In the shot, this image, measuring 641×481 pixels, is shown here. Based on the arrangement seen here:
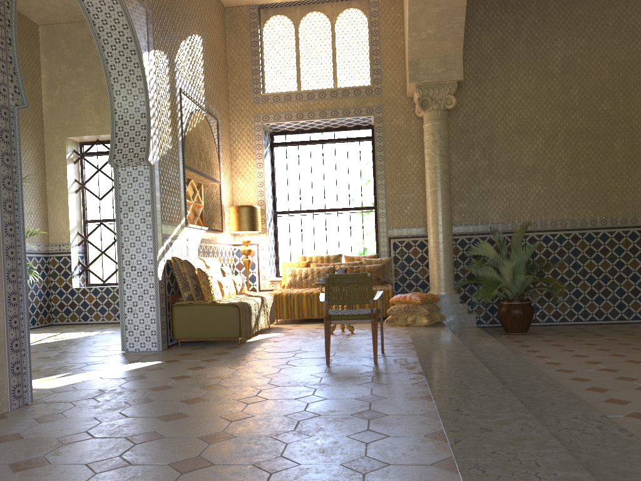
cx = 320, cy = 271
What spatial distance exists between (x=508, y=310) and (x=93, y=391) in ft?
28.7

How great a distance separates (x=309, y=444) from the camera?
4.15m

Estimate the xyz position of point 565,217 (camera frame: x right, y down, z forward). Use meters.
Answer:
(5.87, -1.30, 13.28)

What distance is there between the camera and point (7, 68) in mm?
5699

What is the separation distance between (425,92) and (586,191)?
454 cm

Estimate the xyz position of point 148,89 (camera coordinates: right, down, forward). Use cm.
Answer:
(-283, -300, 913)

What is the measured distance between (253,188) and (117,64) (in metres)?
5.49

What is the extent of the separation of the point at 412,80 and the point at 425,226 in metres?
3.43

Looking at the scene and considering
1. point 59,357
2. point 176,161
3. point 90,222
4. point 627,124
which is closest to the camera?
point 59,357

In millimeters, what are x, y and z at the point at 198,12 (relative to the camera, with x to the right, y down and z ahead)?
(-2638, -5614, 12008)

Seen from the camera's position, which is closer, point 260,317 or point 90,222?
point 260,317

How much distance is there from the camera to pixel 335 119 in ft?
45.9

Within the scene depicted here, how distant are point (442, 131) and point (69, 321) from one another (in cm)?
1073

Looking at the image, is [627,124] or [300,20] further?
[300,20]

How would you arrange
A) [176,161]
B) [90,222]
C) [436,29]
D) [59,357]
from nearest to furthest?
[59,357] → [176,161] → [436,29] → [90,222]

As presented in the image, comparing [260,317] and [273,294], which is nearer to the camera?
[260,317]

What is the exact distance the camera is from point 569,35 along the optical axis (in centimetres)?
1318

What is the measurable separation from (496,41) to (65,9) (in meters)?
10.7

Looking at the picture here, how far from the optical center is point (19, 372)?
5.70m

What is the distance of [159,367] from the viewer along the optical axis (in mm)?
7695

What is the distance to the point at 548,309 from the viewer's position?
43.8 ft

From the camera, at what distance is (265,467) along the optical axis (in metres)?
3.71

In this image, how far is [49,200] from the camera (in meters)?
14.8
